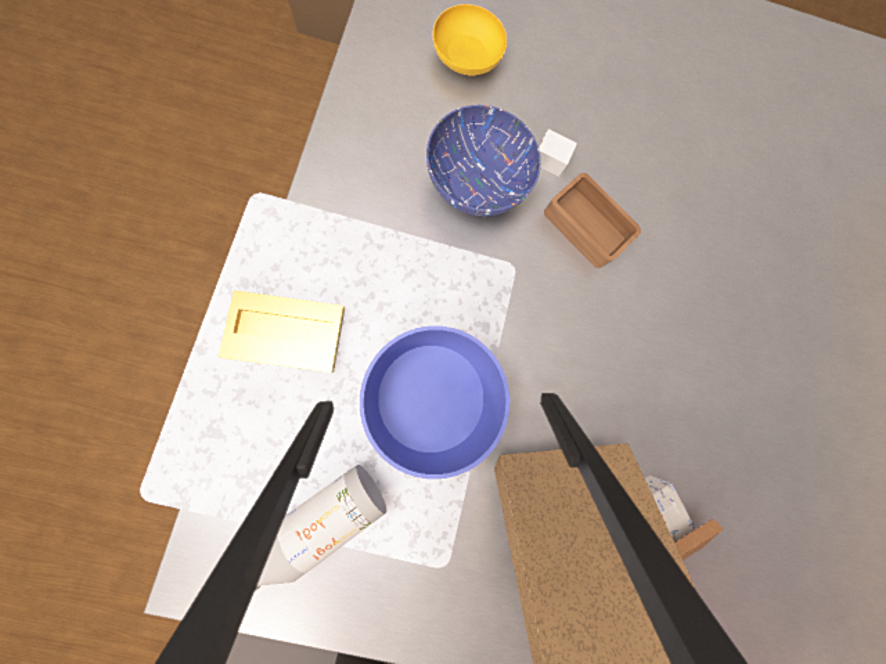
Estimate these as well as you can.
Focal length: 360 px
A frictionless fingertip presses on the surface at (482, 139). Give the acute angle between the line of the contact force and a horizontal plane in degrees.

43°.

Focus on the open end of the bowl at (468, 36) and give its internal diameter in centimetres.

10.2cm.

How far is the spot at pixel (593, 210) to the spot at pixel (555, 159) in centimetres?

8.8cm.

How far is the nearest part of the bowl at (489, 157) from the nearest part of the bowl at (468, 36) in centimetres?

8.0cm.

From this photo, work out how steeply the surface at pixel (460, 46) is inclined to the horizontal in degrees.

0°.

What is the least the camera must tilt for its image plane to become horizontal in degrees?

10°.

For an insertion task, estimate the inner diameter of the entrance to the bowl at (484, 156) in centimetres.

13.9cm.

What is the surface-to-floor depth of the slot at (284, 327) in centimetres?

1.0cm.

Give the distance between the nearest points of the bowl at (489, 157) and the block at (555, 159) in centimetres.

2.0cm.

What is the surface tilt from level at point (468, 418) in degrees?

0°.

